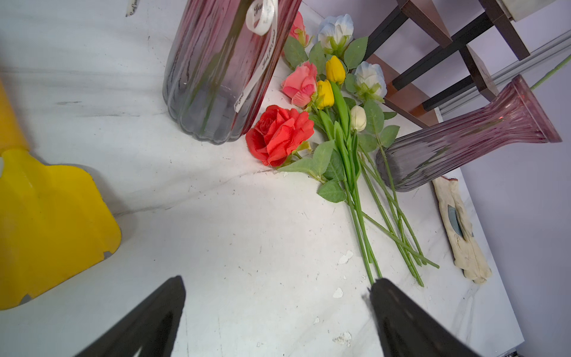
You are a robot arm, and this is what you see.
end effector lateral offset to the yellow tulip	Right: 9.8 cm.
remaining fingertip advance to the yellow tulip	34.3 cm.
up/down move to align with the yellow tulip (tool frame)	Up: 8.6 cm.
